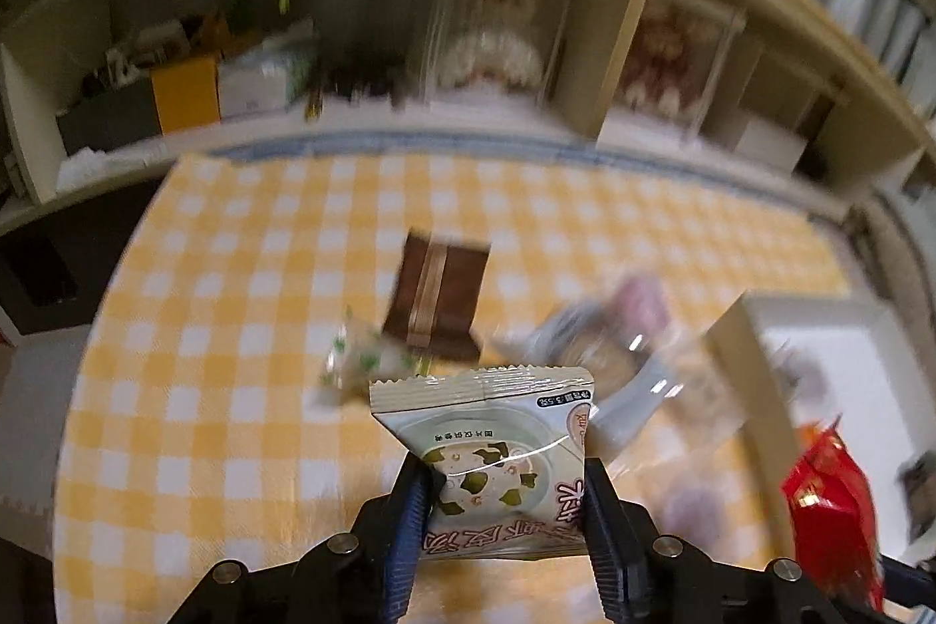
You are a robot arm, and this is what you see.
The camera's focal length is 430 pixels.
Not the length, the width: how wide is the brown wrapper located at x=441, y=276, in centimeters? I'd estimate 5.0 centimeters.
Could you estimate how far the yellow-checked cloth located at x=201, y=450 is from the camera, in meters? The camera is 0.172 meters from the yellow-checked cloth located at x=201, y=450.
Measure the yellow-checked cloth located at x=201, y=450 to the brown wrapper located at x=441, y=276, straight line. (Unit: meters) Best guess: 0.171 meters.
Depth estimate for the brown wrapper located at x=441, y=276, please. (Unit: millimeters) That's 256 millimeters.
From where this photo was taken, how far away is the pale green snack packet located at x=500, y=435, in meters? Maybe 0.103 meters.
